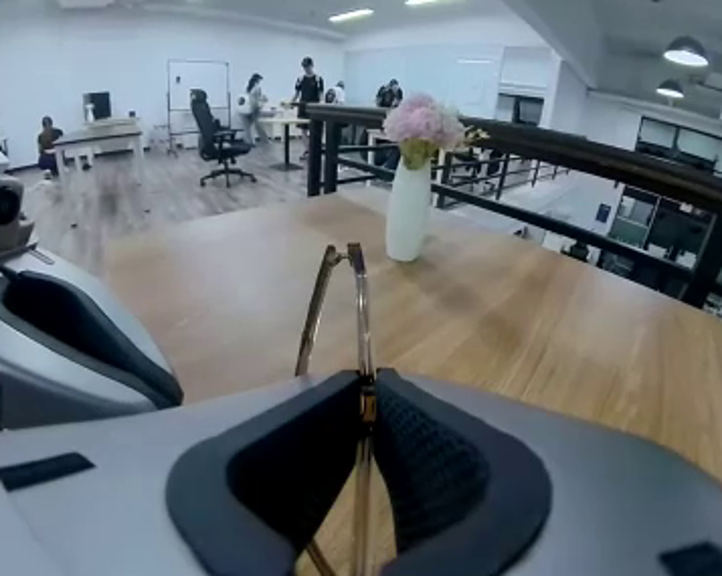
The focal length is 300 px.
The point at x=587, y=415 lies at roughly 0.29 m from the camera.
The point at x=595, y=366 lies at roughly 0.35 m from the camera.
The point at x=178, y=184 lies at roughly 3.34 m from the camera.
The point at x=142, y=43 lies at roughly 3.49 m from the camera.
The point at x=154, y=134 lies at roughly 4.40 m from the camera.
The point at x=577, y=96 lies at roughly 3.99 m from the camera.
